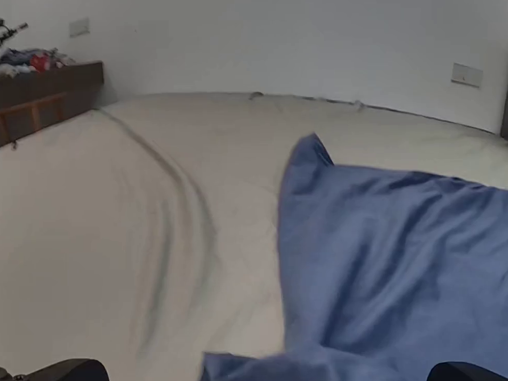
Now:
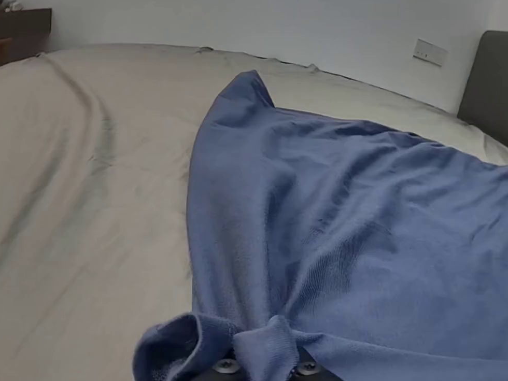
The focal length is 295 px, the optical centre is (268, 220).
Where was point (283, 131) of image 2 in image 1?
[346, 193]
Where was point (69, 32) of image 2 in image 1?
[120, 82]
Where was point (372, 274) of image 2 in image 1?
[420, 321]
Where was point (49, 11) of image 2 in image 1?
[100, 65]
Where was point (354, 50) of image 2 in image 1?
[394, 81]
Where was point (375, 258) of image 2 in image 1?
[422, 309]
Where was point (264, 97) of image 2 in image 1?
[324, 157]
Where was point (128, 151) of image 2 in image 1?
[227, 225]
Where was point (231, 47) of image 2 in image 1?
[279, 91]
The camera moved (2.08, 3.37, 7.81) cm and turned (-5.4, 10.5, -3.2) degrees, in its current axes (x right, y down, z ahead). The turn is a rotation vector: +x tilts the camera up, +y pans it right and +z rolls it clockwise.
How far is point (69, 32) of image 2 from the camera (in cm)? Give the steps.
In image 1: (120, 82)
Lens distortion: too large to triangulate
Depth by eye ≈ 113.7 cm
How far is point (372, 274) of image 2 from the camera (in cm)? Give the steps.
In image 1: (420, 321)
Lens distortion: too large to triangulate
Depth by eye ≈ 16.7 cm
